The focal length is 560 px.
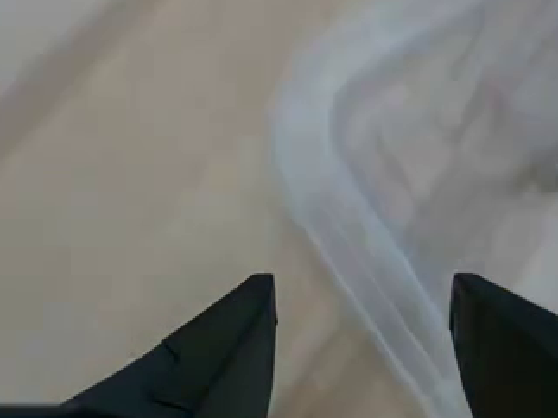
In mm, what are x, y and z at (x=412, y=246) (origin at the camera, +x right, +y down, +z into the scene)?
(39, 11, 161)

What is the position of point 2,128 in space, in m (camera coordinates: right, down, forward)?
(-0.073, -0.021, 0.149)

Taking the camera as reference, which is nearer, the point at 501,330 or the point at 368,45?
the point at 501,330

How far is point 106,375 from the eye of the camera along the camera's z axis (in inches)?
5.62

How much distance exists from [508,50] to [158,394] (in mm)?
161

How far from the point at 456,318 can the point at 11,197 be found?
4.50 inches

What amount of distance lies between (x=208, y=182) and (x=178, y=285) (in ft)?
0.096

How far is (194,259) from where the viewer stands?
0.495 ft

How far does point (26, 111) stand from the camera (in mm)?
151

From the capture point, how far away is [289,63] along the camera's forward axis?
16.4 cm

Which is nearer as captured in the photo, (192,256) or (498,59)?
(192,256)

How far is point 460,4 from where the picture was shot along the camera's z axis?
17.7cm

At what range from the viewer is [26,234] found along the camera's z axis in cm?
14.6

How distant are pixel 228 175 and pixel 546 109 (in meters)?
0.104

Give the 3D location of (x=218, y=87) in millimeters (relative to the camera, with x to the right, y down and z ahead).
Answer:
(-17, -35, 160)

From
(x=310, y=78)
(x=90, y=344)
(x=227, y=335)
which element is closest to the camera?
(x=227, y=335)

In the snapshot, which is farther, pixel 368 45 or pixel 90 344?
pixel 368 45

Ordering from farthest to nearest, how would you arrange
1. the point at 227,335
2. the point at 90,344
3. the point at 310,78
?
the point at 310,78
the point at 90,344
the point at 227,335

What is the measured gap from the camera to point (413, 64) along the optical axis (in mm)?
170

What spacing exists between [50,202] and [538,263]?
0.140 meters

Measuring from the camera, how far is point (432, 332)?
15.7 cm

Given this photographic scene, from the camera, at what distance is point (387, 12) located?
0.172 metres

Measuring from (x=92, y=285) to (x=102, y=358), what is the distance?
0.019 meters
